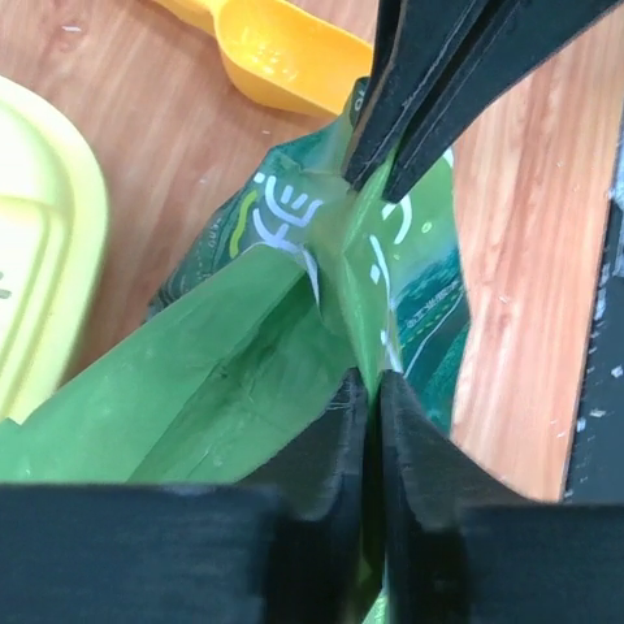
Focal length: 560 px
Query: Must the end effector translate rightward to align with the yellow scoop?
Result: No
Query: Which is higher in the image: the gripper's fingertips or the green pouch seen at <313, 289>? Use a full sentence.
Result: The green pouch seen at <313, 289> is higher in the image.
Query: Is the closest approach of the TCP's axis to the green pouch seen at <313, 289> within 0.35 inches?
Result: No
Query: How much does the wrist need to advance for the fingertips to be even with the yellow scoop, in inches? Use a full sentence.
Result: For the fingertips to be even with the yellow scoop, the arm must advance 9.8 inches.
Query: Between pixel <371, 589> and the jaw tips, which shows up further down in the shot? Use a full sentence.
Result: In the shot, pixel <371, 589> appears further down.
